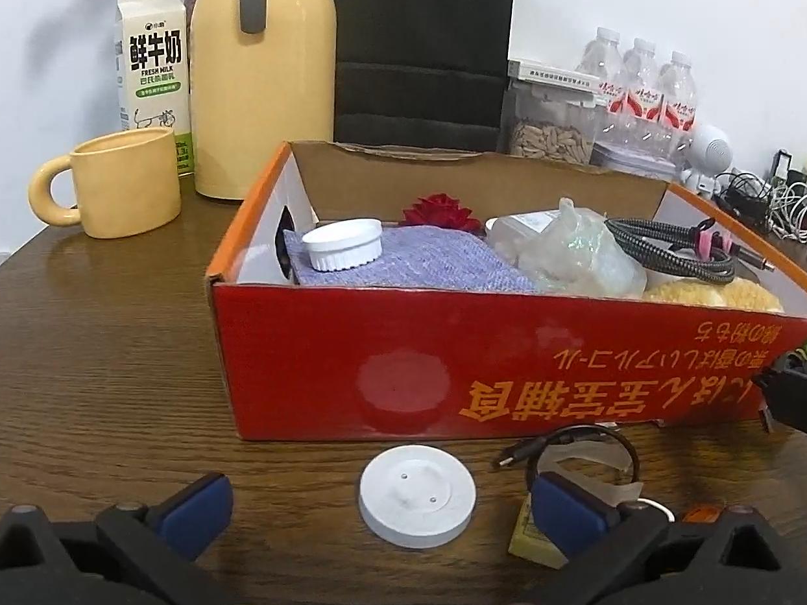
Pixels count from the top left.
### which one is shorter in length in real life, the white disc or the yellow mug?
the white disc

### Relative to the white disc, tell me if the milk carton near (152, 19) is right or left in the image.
left

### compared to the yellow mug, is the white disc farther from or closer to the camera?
closer

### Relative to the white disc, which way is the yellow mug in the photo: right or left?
left

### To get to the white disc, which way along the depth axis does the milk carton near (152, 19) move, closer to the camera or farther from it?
closer

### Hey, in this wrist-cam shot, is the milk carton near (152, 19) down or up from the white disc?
up

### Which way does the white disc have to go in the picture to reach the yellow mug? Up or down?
up

